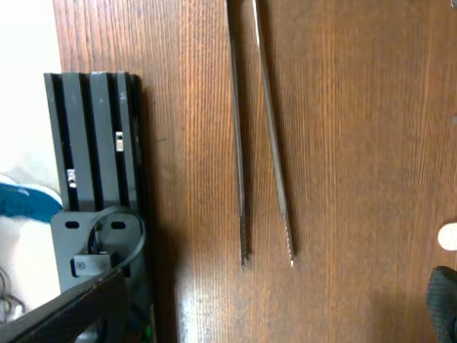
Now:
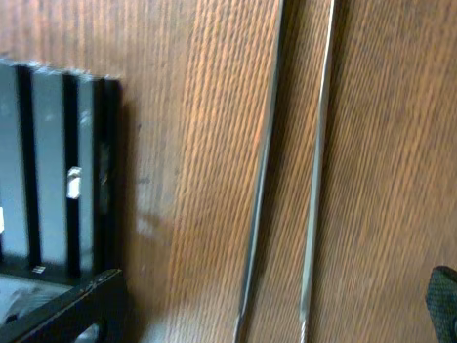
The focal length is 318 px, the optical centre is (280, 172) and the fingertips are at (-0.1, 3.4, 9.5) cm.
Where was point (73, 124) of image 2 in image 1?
[115, 103]
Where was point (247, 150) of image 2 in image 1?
[225, 105]
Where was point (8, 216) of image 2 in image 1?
[79, 174]
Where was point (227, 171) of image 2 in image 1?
[214, 121]
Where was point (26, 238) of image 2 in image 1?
[92, 186]
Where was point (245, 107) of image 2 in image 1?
[219, 77]
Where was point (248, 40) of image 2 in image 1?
[213, 35]
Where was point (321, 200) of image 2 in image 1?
[278, 129]
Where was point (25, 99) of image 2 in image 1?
[86, 91]
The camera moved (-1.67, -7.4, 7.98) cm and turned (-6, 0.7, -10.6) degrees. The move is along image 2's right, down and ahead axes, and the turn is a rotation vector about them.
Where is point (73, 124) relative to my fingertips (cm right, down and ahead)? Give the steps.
Match in image 1: (115, 103)
Lens distortion: small
With the camera's turn undone = (115, 103) rotated by (6, -0.7, 10.6) degrees = (124, 36)
Disparity in y = 36 − 124 = -88 px
Pixels from centre = 36 − 172 = -136 px
Depth = (focal length × move down − pixels from centre × move ahead) ÷ disparity = (318 × (-7.4) − (-136) × 7.98) ÷ (-88) = (-2353.2 − (-1085.28)) ÷ (-88) = -1267.92 ÷ (-88) = 14.4 cm
Right of the camera = (x − centre x) × depth ÷ focal length = (73 − 280) × 14.4 ÷ 318 = -9.4 cm
Down from the camera = (y − centre y) × depth ÷ focal length = (124 − 172) × 14.4 ÷ 318 = -2.2 cm
Offset = (right, down, depth) − fingertips = (-9.4, -2.2, 14.4) − (-0.1, 3.4, 9.5) = (-9.3, -5.6, 4.9) cm
Is that point where the fingertips would close? no
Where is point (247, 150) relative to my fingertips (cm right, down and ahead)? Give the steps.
Match in image 1: (225, 105)
Lens distortion: small
With the camera's turn undone = (225, 105) rotated by (6, -0.7, 10.6) degrees = (236, 60)
Disparity in y = 60 − 150 = -90 px
Pixels from centre = 60 − 172 = -112 px
Depth = (focal length × move down − pixels from centre × move ahead) ÷ disparity = (318 × (-7.4) − (-112) × 7.98) ÷ (-90) = (-2353.2 − (-893.76)) ÷ (-90) = -1459.44 ÷ (-90) = 16.2 cm
Right of the camera = (x − centre x) × depth ÷ focal length = (247 − 280) × 16.2 ÷ 318 = -1.7 cm
Down from the camera = (y − centre y) × depth ÷ focal length = (150 − 172) × 16.2 ÷ 318 = -1.1 cm
Offset = (right, down, depth) − fingertips = (-1.7, -1.1, 16.2) − (-0.1, 3.4, 9.5) = (-1.6, -4.5, 6.7) cm
Is that point where the fingertips would close? no
